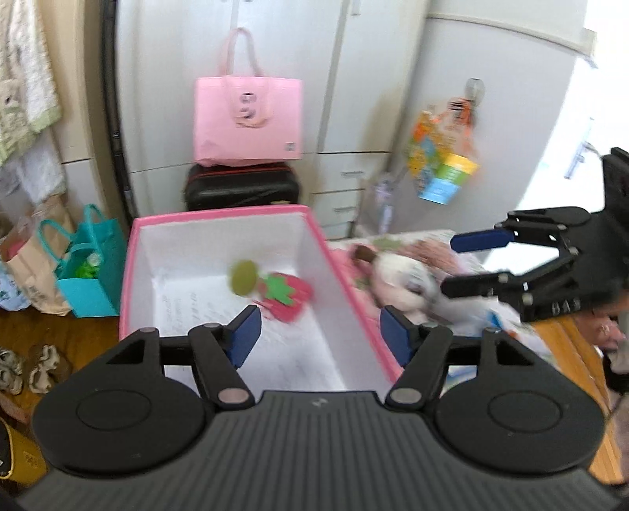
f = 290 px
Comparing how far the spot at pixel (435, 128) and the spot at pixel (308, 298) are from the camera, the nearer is the spot at pixel (308, 298).
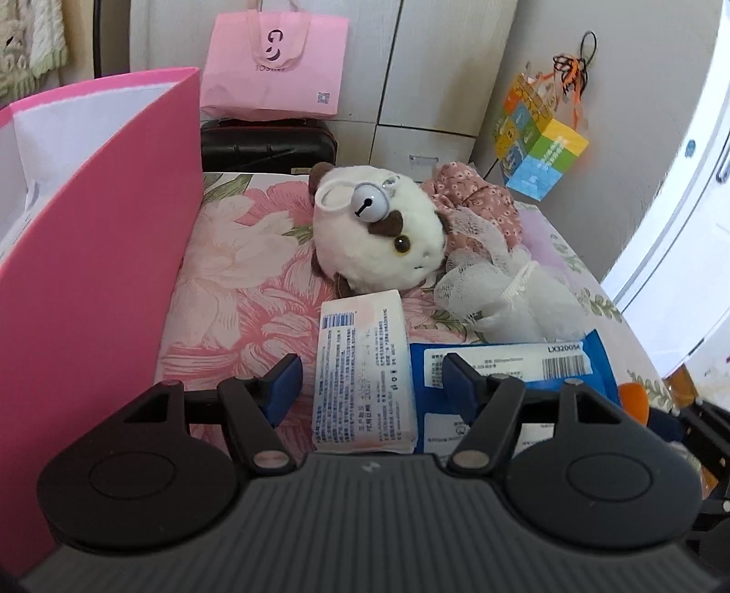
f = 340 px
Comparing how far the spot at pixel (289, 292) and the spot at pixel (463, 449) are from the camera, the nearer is the spot at pixel (463, 449).
